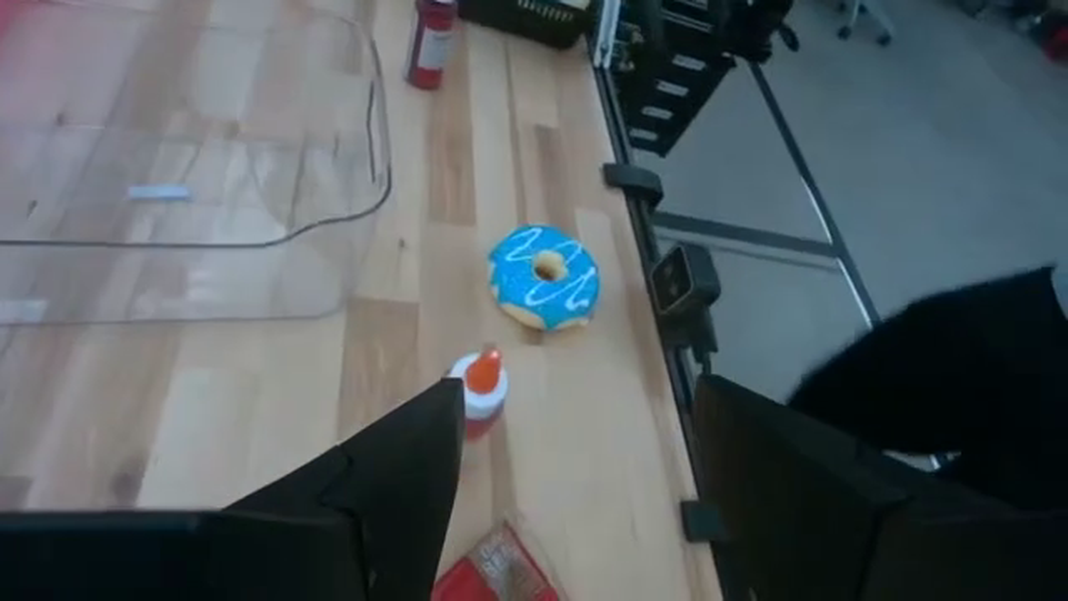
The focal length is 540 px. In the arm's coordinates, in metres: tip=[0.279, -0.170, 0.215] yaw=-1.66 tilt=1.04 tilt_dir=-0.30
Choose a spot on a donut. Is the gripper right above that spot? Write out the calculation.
Donut: at (543, 267)
Going straight down, the gripper lands at: (416, 592)
Gap right in the image ≈ 0.061 m
Gap up in the image ≈ 0.215 m
Image right, in the arm's axes = (cos(yaw), sin(yaw)) = (cos(-1.66), sin(-1.66)) = (-0.089, -0.996)
Image up, in the arm's axes = (-sin(yaw), cos(yaw)) = (0.996, -0.089)
Move = gap right × image right + gap up × image up = 0.061 × (-0.089, -0.996) + 0.215 × (0.996, -0.089) = (0.209, -0.080) m
Goal = tip + move = (0.279, -0.170) + (0.209, -0.080) = (0.488, -0.250) m
Length of the move = √(0.209² + (-0.080)²) = 0.224 m
Lined up (within 0.02 m)? 0.224 ≥ 0.02, so no
